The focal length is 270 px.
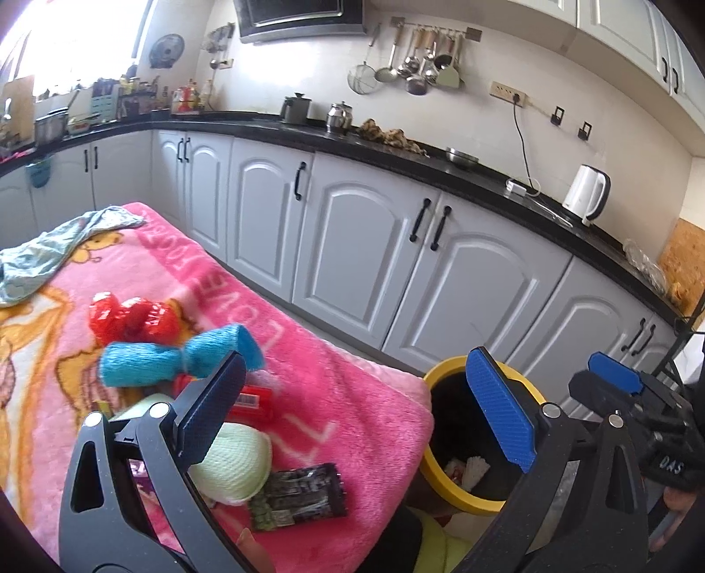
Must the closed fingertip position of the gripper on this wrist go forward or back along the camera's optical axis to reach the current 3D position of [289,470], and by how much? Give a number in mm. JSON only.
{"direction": "forward", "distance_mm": 43}

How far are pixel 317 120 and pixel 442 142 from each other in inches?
25.96

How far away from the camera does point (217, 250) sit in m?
1.19

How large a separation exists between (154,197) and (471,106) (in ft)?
5.98

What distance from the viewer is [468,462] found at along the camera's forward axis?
412 mm

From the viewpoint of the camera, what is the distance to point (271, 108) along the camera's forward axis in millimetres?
1343

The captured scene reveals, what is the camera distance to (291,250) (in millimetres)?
958

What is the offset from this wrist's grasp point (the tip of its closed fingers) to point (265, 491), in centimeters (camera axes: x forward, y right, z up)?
(2.1, -6.5, -12.5)

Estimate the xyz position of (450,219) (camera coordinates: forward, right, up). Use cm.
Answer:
(65.7, 25.2, 15.8)

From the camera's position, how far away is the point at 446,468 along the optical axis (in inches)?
16.97

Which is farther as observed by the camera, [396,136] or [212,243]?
[212,243]

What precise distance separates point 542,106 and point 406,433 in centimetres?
128.2

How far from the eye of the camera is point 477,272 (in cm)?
67.7

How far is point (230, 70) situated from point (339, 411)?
212.5cm

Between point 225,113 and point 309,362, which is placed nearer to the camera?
point 309,362

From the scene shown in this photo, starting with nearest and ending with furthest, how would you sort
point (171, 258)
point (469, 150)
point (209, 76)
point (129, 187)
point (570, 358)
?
1. point (171, 258)
2. point (570, 358)
3. point (469, 150)
4. point (129, 187)
5. point (209, 76)

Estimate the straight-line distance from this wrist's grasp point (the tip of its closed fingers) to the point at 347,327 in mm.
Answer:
863

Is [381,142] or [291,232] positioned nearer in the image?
[291,232]

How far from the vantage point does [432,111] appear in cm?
100.7

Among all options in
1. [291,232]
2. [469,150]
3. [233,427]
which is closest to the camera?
[233,427]

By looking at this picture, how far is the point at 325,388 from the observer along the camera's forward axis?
0.25 metres

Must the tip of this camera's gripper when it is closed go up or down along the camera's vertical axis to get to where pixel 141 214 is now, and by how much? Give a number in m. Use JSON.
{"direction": "up", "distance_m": 0.187}

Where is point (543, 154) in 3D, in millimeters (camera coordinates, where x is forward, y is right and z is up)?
(854, 817, 536)

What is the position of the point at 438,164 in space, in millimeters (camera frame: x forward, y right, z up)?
(764, 268, 361)

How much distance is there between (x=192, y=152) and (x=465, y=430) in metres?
1.45

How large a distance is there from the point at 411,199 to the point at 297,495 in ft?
2.23

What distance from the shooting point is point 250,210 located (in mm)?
978
